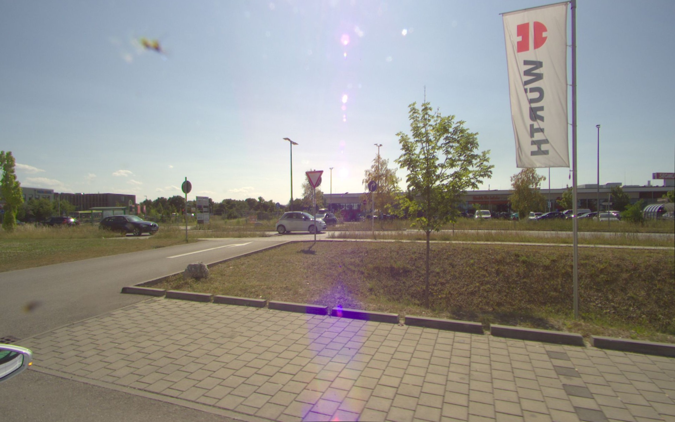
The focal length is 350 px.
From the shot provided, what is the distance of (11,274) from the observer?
8330 mm

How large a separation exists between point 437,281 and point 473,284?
1.04 metres

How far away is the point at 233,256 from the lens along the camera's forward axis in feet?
36.0

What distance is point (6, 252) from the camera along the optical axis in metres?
11.7

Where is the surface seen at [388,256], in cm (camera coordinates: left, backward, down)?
(-179, -1218, 131)

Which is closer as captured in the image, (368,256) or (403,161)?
(403,161)

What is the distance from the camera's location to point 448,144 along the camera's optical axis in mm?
8082

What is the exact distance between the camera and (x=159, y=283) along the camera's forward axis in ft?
24.1

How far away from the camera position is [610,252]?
1090 centimetres

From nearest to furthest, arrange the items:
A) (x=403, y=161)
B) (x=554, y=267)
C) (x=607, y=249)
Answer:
(x=403, y=161)
(x=554, y=267)
(x=607, y=249)

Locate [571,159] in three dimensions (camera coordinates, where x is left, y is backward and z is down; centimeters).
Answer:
(-587, -866, -141)

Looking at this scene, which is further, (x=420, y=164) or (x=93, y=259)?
(x=93, y=259)

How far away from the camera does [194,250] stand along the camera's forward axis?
12478 mm

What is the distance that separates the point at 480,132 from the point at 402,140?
7.00 ft

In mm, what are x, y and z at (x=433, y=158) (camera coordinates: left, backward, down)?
(-2443, -8830, -1457)

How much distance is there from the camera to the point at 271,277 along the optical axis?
7.94 m

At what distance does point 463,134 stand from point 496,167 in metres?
1.07

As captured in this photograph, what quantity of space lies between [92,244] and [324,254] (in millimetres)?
9902

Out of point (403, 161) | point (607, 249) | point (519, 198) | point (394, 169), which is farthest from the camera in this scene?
point (394, 169)

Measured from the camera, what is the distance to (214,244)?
47.9 feet

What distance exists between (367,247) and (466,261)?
3488 millimetres

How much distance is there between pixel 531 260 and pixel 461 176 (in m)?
4.64

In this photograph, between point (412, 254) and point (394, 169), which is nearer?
point (412, 254)
